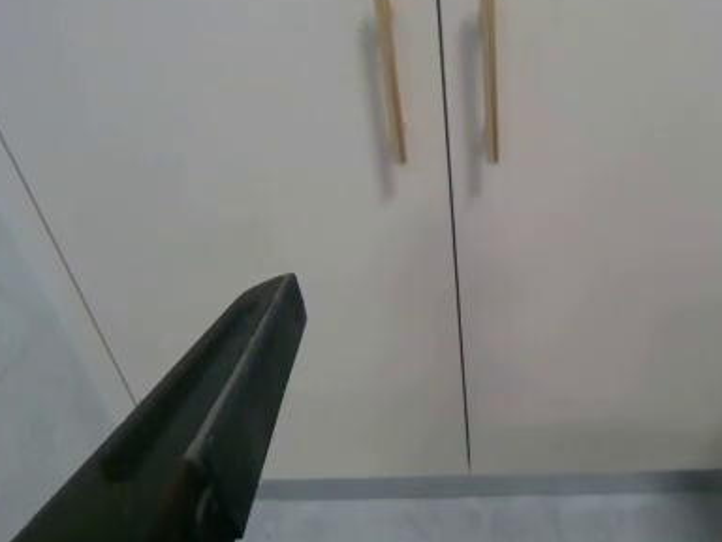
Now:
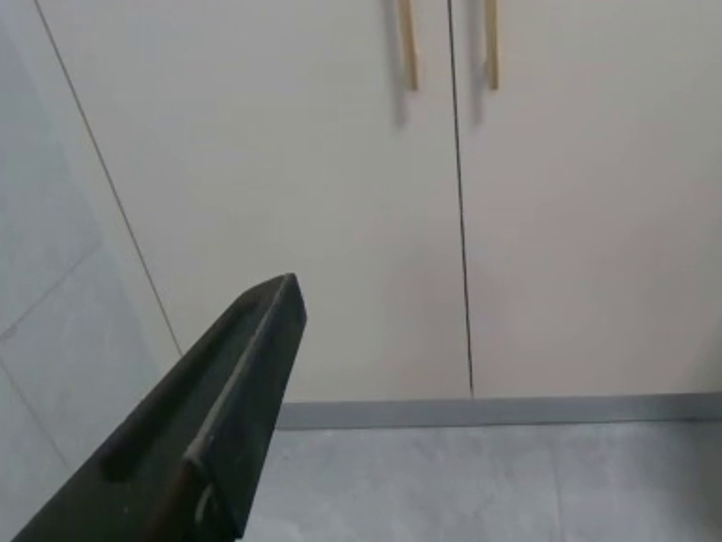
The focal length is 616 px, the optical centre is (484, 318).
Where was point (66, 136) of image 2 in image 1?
[4, 209]
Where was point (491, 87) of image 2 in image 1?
[490, 159]
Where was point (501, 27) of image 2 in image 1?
[501, 89]
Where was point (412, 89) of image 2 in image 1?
[400, 159]
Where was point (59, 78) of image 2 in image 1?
out of view
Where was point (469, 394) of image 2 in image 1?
[466, 469]
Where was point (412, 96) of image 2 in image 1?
[399, 167]
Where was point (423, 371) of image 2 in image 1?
[416, 447]
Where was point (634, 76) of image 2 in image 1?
[655, 142]
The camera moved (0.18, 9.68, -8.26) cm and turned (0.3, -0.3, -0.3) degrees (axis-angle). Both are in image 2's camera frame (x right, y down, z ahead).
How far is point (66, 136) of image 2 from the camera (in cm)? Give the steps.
Match in image 1: (4, 209)
Lens distortion: small
With the camera's turn undone = (4, 209) rotated by (-0.3, 0.3, 0.3) degrees = (10, 210)
Parallax in y = 210 - 136 = 74 px
Pixels from centre = 210 - 318 = -108 px
Depth = (focal length * move down - pixels from centre * move ahead) / parallax = (616 * 9.68 - (-108) * (-8.26)) / 74 = (5962.88 - 892.08) / 74 = 5070.8 / 74 = 68.5 cm
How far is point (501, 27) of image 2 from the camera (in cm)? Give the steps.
Match in image 1: (501, 89)
Lens distortion: small
With the camera's turn undone = (501, 89) rotated by (-0.3, 0.3, 0.3) degrees = (505, 93)
Parallax in y = 93 - 27 = 66 px
Pixels from centre = 93 - 318 = -225 px
Depth = (focal length * move down - pixels from centre * move ahead) / parallax = (616 * 9.68 - (-225) * (-8.26)) / 66 = (5962.88 - 1858.5) / 66 = 4104.38 / 66 = 62.2 cm
